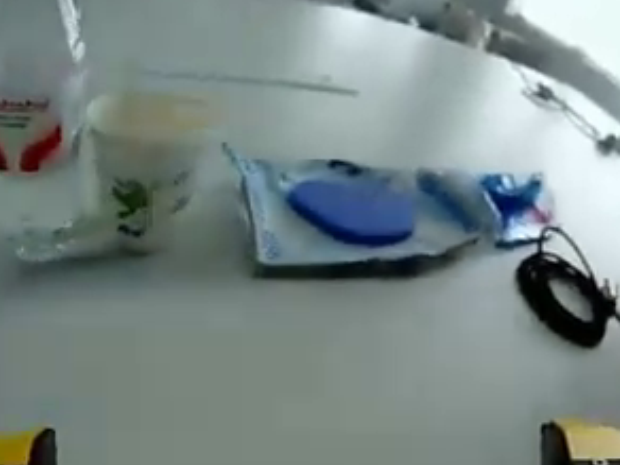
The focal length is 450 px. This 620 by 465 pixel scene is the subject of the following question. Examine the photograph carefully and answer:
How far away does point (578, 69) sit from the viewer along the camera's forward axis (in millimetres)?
2102

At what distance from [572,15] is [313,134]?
259.6 cm

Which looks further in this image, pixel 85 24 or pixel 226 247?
pixel 85 24

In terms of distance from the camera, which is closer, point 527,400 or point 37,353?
point 37,353

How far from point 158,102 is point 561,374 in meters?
0.337

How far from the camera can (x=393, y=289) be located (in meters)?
0.304

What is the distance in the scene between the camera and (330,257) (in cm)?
29.4

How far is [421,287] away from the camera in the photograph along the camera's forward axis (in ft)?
1.034

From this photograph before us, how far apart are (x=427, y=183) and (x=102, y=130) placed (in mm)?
295

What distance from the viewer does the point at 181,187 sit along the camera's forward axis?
238 mm

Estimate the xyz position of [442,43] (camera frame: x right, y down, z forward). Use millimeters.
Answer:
(392, -549, 1195)

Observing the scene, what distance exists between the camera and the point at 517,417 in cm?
24.8

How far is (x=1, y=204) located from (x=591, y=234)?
0.612 meters

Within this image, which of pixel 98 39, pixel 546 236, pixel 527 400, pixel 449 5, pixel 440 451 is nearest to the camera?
pixel 440 451

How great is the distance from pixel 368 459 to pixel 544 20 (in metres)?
2.902

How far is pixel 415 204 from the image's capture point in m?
0.386

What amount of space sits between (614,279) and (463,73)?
0.666m

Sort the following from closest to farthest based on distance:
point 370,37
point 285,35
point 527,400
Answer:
1. point 527,400
2. point 285,35
3. point 370,37

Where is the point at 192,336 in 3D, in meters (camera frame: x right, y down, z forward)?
(-0.061, 0.055, 0.226)

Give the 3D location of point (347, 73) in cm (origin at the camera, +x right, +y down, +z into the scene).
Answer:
(5.8, -24.0, 65.2)

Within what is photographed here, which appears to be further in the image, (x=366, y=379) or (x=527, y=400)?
(x=527, y=400)

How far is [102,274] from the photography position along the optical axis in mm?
237

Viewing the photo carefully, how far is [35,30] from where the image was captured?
6.01 inches
